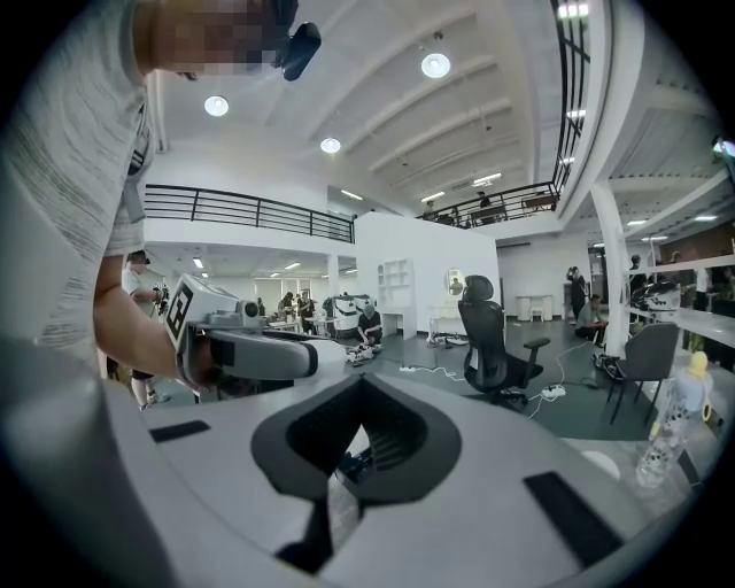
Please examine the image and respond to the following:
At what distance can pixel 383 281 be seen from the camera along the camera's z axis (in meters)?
4.77

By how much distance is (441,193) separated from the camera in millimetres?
6854

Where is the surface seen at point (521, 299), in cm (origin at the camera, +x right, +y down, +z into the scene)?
(438.4, 23.6, 393.6)

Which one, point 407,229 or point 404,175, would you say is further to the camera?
point 404,175

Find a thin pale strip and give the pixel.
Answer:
[339, 504]

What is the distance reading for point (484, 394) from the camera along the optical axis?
1.32m

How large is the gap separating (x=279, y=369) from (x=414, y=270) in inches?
170.64

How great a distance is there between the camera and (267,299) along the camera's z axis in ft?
21.98

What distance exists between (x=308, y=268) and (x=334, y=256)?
5.404 ft

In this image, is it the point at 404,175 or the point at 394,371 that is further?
the point at 404,175

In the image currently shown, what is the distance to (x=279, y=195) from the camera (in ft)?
13.77

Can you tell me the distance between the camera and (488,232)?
4047 mm

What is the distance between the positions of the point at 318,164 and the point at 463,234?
494.9cm

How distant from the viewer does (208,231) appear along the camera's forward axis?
9.721 feet

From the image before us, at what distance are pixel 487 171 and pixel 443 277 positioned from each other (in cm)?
577.5

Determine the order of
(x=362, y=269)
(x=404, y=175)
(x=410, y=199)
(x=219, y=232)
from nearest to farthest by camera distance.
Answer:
1. (x=219, y=232)
2. (x=362, y=269)
3. (x=404, y=175)
4. (x=410, y=199)

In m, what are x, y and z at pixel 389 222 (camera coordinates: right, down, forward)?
(0.669, -1.946, 4.716)

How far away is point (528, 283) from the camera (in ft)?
12.63
